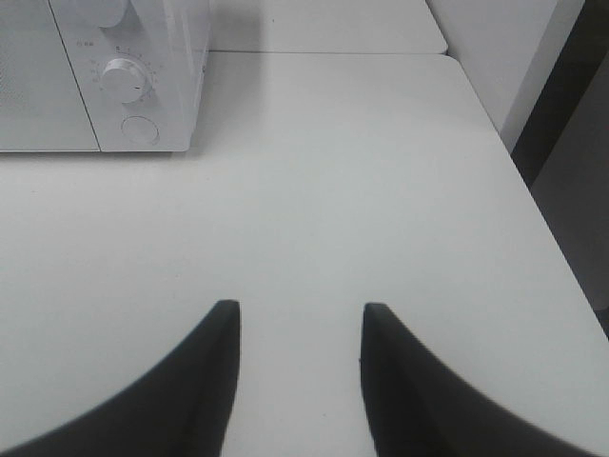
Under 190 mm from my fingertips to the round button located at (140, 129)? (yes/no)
no
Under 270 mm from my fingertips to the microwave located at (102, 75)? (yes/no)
no
